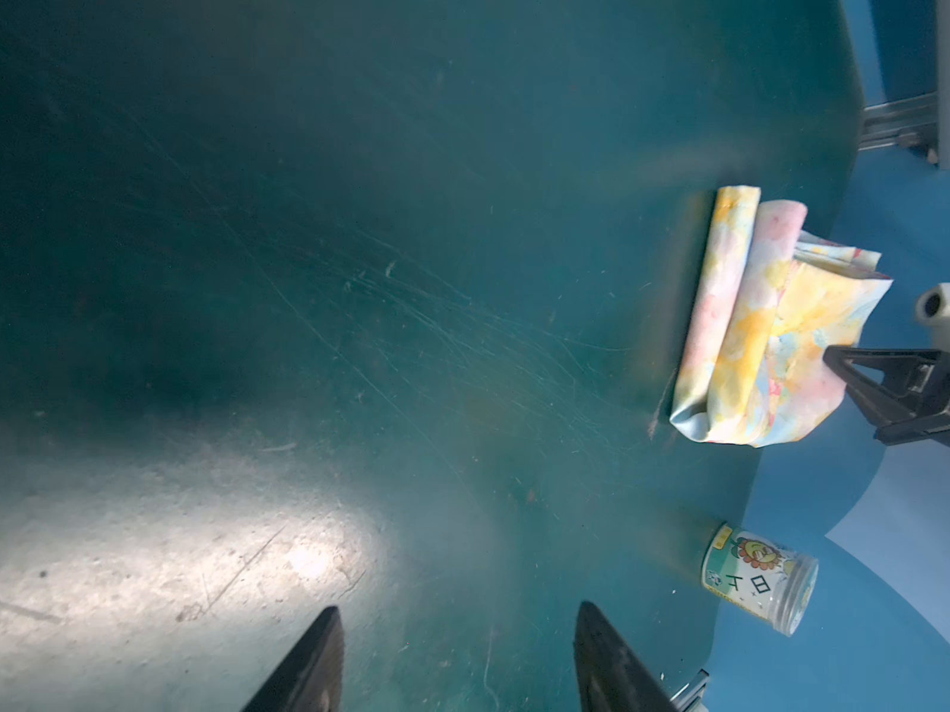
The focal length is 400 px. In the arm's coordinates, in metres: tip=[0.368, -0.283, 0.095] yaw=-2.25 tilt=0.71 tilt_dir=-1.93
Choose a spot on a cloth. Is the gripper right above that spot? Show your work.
Cloth: pixel (741, 404)
Going straight down, the gripper lands at: (336, 469)
Offset right in the image ≈ 0.293 m
Offset up in the image ≈ -0.029 m (measured parallel to the ground, though from here the point appears above the landing spot)
Image right, in the arm's axes = (cos(yaw), sin(yaw)) = (cos(-2.25), sin(-2.25)) = (-0.628, -0.778)
Image up, in the arm's axes = (-sin(yaw), cos(yaw)) = (0.778, -0.628)
Move = offset right * image right + offset up * image up = 0.293 * (-0.628, -0.778) + (-0.029) * (0.778, -0.628) = (-0.207, -0.210) m
Goal = tip + move = (0.368, -0.283) + (-0.207, -0.210) = (0.161, -0.493) m
Distance to move = sqrt((-0.207)^2 + (-0.210)^2) = 0.295 m
Lined up (within 0.02 m)? 0.295 >= 0.02, so no
